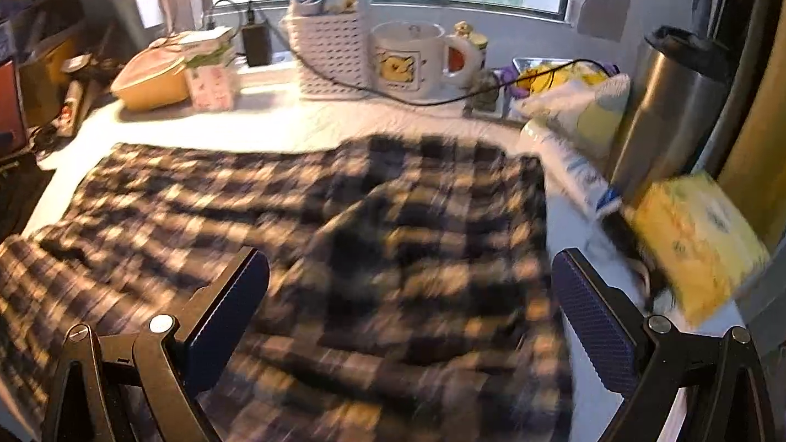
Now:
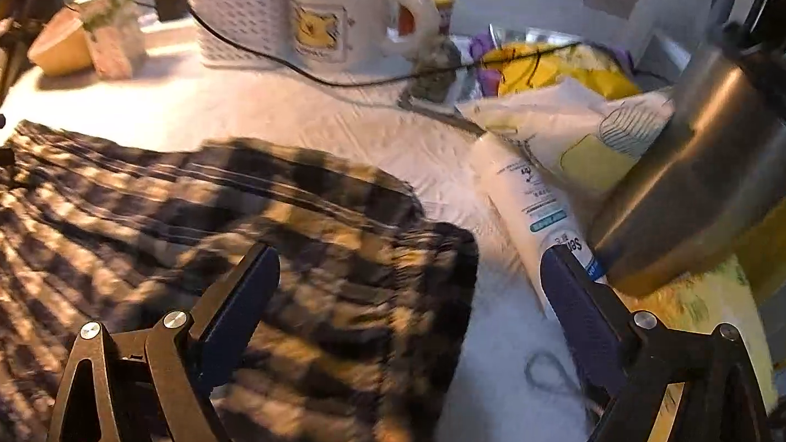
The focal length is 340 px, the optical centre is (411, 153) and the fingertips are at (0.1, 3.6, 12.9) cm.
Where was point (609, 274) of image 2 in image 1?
[622, 196]
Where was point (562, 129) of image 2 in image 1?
[575, 104]
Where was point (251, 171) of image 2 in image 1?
[389, 151]
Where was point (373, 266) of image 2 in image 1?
[488, 186]
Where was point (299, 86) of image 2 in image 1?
[388, 108]
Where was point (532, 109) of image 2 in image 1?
[556, 96]
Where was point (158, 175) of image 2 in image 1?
[309, 164]
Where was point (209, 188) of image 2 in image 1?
[360, 165]
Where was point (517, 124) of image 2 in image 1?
[549, 107]
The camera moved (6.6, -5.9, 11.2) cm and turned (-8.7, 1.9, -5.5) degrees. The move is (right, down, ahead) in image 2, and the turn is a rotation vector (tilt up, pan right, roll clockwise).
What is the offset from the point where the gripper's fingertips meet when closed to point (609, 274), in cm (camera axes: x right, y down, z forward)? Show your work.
Same point in image 1: (622, 196)
Lens distortion: too large to triangulate
Depth by eye: about 17.9 cm
Right of the camera: about 12.6 cm
Down from the camera: about 7.6 cm
From the fingertips = (right, down, depth) - fingertips = (12.6, 7.6, 17.9) - (0.1, 3.6, 12.9) = (12.5, 4.0, 5.0) cm
Would closing now pinch that exact spot? no
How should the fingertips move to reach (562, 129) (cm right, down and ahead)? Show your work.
Same point in image 1: (575, 104)
Lens distortion: too large to triangulate
Depth by eye: about 15.5 cm
Right of the camera: about 7.4 cm
Down from the camera: about -1.2 cm
From the fingertips = (right, down, depth) - fingertips = (7.4, -1.2, 15.5) - (0.1, 3.6, 12.9) = (7.3, -4.8, 2.6) cm
Would closing now pinch that exact spot? no
